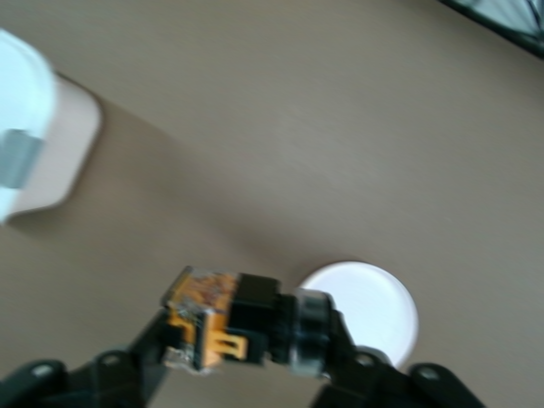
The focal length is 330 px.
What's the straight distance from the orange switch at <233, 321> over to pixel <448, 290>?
46.6 cm
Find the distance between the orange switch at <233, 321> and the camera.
12.1 cm
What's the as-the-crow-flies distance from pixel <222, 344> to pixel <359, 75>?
45.0 cm
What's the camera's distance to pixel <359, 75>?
47.6 cm
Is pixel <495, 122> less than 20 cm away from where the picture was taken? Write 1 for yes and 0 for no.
0
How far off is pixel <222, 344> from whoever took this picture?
12.3 cm
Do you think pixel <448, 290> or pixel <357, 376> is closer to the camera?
pixel <357, 376>
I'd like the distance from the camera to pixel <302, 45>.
47.9 cm
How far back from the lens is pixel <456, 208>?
47.7 cm
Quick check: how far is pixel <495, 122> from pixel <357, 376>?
49.7 cm
